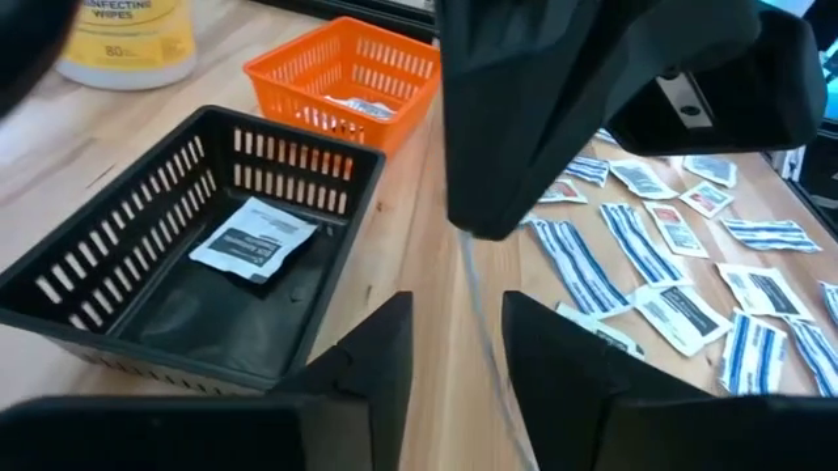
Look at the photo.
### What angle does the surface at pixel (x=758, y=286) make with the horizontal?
1 degree

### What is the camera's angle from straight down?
47 degrees

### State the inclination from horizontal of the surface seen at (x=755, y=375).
2 degrees

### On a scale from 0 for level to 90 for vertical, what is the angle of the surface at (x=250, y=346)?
2 degrees

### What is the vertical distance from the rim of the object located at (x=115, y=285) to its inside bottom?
5.4 cm

